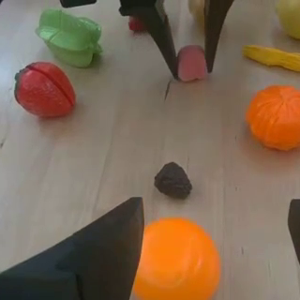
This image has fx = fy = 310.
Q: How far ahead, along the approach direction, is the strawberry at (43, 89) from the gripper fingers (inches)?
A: 6.2
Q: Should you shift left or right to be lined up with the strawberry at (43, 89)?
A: left
